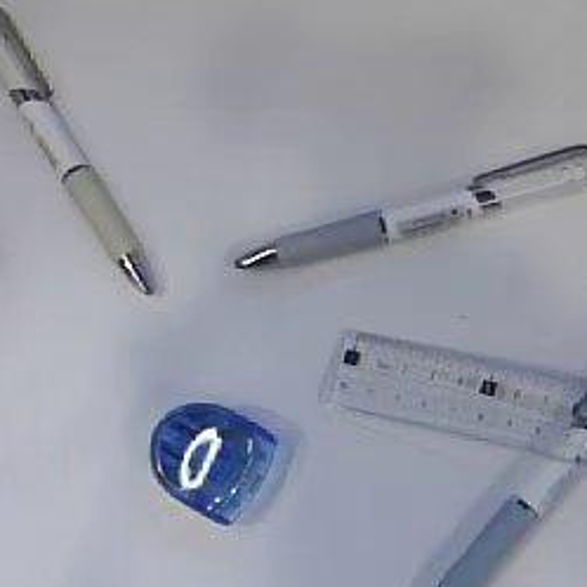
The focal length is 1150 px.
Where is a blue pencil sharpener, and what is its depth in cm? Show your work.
Location: (213, 453)
Edge pixels: (154, 430), (263, 485)
Size in pixels = √((263 - 154)² + (485 - 430)²) = 122 px
True size ≈ 4.2 cm
Depth = focal length · true size / size in pixels = 1150 · 4.2 / 122 = 39.6 cm
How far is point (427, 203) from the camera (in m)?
0.406
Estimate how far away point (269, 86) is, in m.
0.432
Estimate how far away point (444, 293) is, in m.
0.409
